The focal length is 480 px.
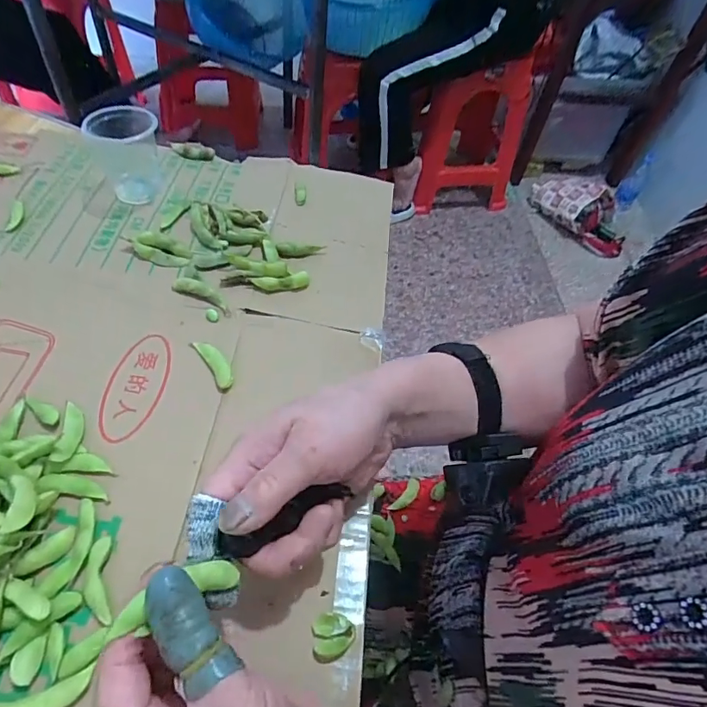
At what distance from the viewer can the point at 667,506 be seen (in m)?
0.22

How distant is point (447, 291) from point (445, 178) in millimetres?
421

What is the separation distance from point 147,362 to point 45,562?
0.15 metres

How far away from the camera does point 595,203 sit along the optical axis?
1611mm

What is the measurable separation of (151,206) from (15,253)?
0.13 metres

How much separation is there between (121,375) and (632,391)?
13.01 inches

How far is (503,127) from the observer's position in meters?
1.65

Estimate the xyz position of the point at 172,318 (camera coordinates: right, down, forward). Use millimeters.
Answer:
(-150, -27, 386)

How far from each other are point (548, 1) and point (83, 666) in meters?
1.76

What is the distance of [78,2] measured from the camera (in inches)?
57.82

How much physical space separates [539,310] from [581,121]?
678mm

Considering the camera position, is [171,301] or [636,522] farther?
[171,301]

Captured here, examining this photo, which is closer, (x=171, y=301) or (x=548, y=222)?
(x=171, y=301)

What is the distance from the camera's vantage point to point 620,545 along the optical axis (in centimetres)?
23.8

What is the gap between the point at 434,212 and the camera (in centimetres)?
167.8

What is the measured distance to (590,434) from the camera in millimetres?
274

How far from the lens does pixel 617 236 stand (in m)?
1.69

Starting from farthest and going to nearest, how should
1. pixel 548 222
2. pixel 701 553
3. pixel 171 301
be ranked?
pixel 548 222
pixel 171 301
pixel 701 553

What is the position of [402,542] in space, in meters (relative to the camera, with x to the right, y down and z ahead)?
(0.048, 0.195, 0.485)

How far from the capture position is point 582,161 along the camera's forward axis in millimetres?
1847

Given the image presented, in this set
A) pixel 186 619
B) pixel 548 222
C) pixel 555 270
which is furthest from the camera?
pixel 548 222

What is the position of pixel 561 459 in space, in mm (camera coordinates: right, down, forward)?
(120, 63, 287)

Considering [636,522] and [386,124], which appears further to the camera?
[386,124]
